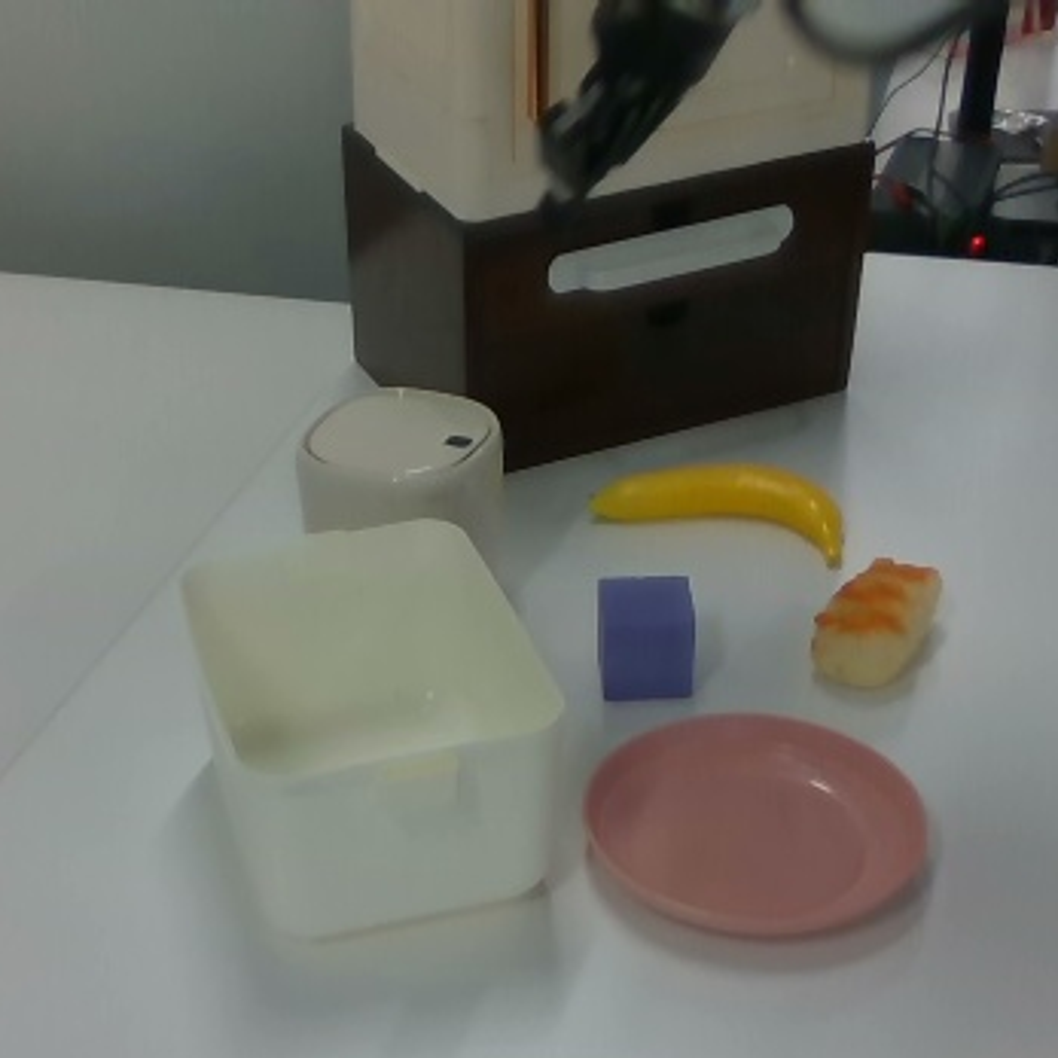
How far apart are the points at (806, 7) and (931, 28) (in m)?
0.060
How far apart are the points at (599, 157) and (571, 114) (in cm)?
4.9
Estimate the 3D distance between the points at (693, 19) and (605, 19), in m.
0.052
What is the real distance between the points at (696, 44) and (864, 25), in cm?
16.5
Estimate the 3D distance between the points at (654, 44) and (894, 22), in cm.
18.5
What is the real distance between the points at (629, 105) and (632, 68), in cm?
3.4
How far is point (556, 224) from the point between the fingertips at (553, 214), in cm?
1.1
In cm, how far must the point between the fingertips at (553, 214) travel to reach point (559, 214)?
1.5
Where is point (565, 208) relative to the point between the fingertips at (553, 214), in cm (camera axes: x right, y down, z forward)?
0.6, 0.1, -1.7
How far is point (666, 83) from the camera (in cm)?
105.8
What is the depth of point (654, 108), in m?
1.105
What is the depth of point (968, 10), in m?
0.877
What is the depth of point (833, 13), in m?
0.890
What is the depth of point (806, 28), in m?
0.915
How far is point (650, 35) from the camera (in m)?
1.037
